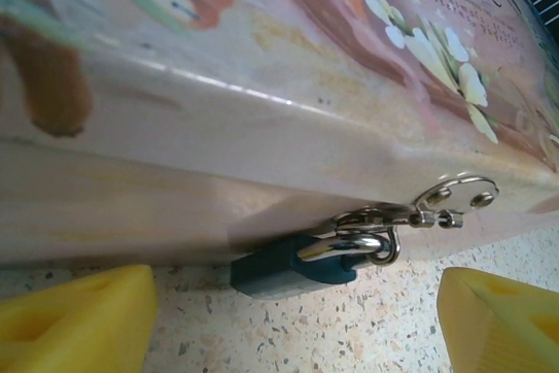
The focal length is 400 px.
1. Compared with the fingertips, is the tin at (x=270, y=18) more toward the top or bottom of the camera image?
The tin at (x=270, y=18) is closer to the top edge than the fingertips.
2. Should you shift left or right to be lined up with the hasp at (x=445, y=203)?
Right, no doubt.
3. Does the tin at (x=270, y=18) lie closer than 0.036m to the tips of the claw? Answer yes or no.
No.
